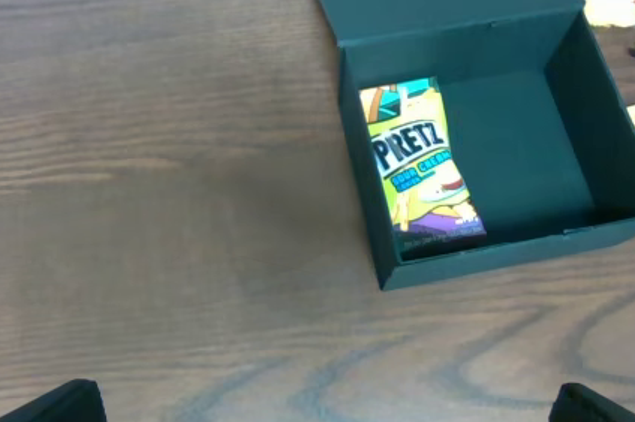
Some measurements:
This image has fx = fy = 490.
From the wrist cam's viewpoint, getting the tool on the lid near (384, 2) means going up.
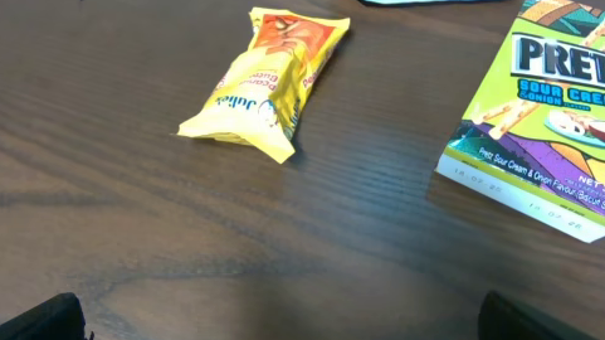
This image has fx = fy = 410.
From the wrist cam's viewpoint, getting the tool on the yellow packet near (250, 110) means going up.
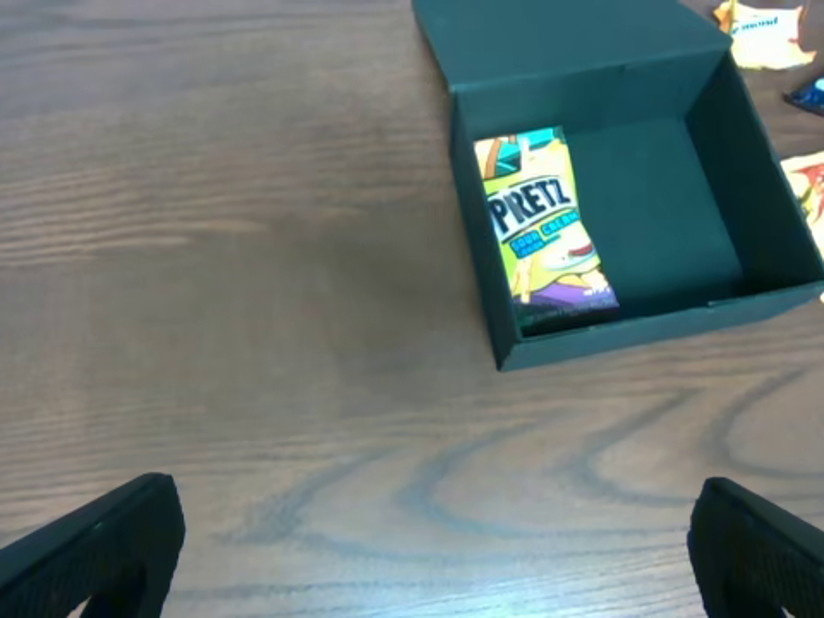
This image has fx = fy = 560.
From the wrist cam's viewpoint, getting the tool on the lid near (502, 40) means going up.
